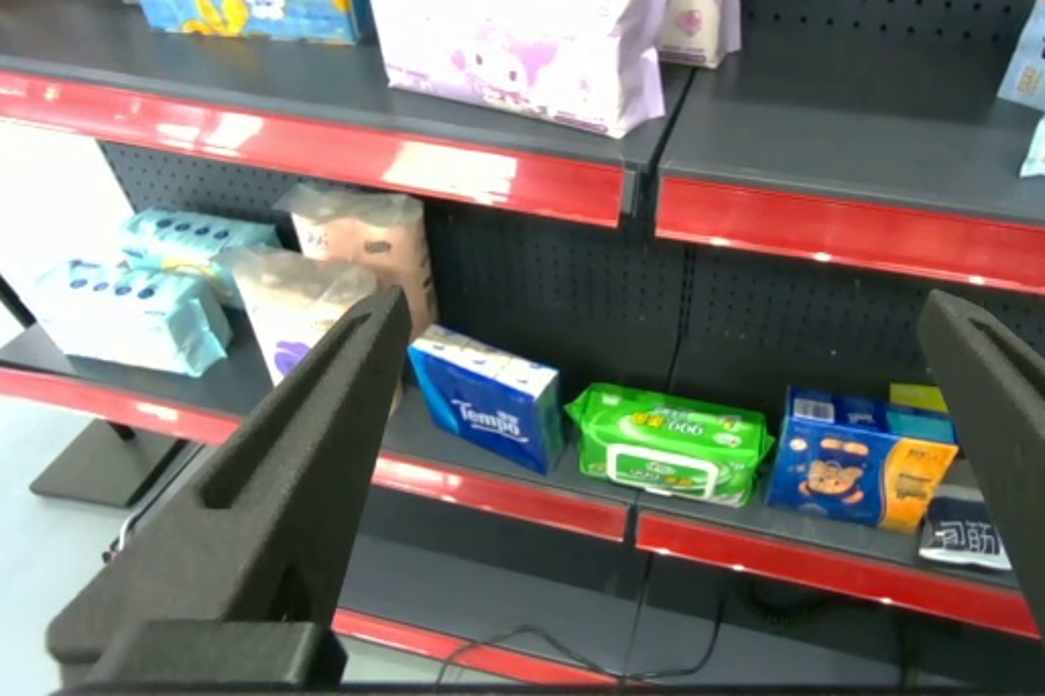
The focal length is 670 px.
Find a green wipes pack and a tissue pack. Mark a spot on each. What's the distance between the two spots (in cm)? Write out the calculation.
Green wipes pack: pixel (667, 444), depth ≈ 63.9 cm
Tissue pack: pixel (120, 316), depth ≈ 73.9 cm
Gap across the image ≈ 60.9 cm
Depth gap = 73.9 − 63.9 = 10.0 cm
Straight-line distance = √(gap across the image² + depth gap²) = √(60.9² + 10.0²) = 61.7 cm
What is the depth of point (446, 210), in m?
0.827
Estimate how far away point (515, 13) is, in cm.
42.7
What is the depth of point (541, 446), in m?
0.666
